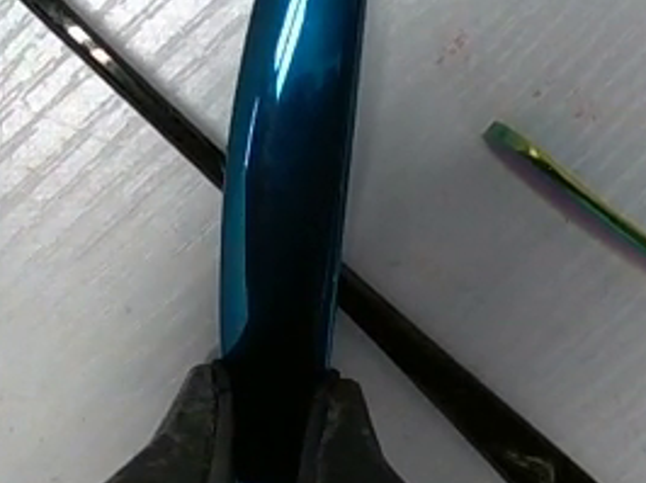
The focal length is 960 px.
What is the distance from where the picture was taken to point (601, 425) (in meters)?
0.15

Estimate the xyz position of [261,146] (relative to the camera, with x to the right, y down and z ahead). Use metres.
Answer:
(-0.008, -0.013, 0.129)

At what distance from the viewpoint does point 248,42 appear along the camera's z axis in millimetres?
130

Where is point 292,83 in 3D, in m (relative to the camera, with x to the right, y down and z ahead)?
(-0.004, -0.021, 0.126)

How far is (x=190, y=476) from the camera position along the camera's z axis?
9.9 cm

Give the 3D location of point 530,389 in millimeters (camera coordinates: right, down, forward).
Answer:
(33, 24, 151)

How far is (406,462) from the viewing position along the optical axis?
15.3 cm

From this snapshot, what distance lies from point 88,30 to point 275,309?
0.157ft

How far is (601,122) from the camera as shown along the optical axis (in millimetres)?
142

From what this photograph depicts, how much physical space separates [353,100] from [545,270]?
0.04m

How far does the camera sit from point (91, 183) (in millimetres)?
142

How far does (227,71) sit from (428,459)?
0.07m

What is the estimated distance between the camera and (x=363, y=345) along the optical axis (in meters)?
0.15

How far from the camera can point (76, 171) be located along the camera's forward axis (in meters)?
0.14

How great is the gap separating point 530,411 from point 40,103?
0.09 m

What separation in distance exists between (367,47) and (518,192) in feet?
0.10

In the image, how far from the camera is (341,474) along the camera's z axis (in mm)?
99

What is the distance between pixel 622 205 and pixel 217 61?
6.4cm

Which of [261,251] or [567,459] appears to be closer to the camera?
[261,251]
